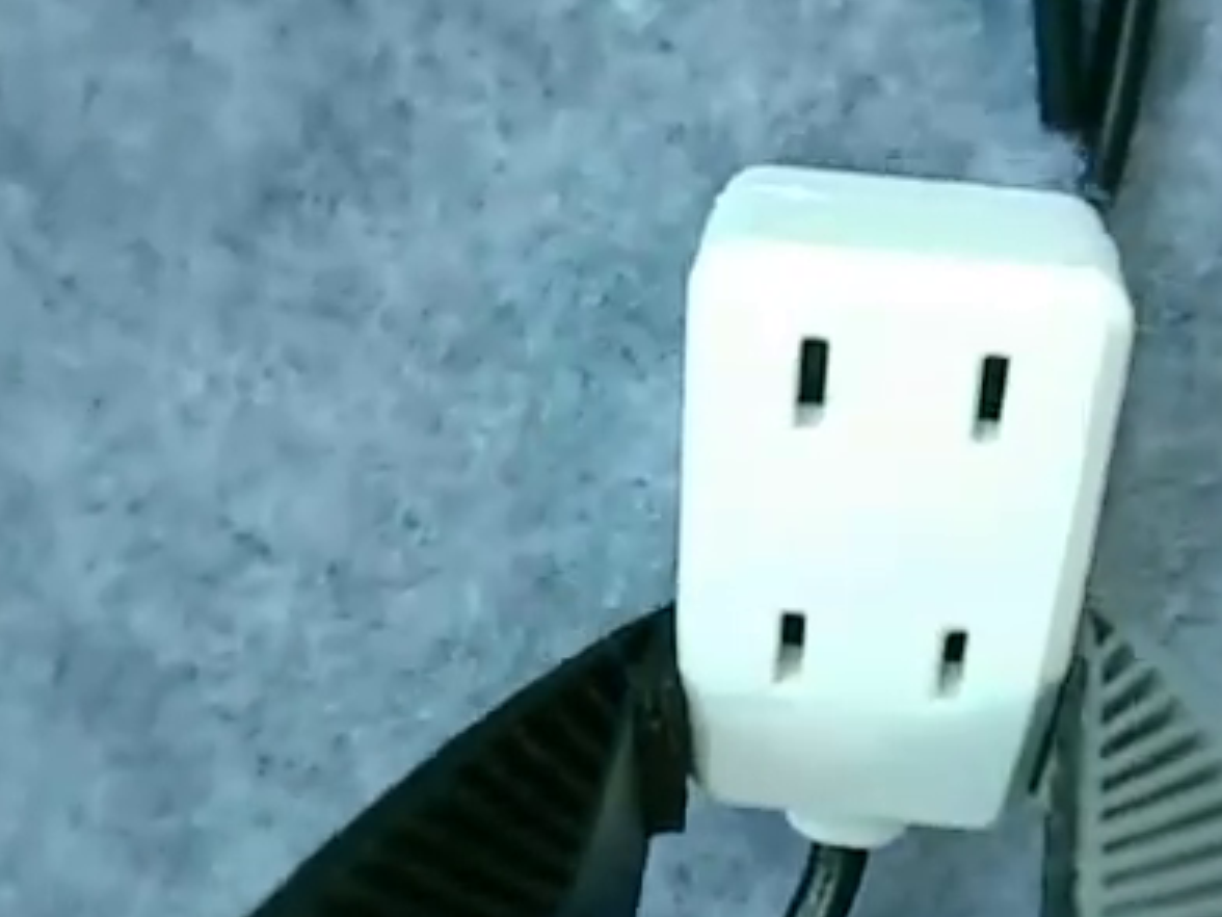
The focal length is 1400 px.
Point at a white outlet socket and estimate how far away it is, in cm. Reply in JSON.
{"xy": [908, 494], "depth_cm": 10.2}
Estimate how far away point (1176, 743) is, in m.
0.103
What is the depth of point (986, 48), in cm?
10.6
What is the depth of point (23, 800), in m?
0.127
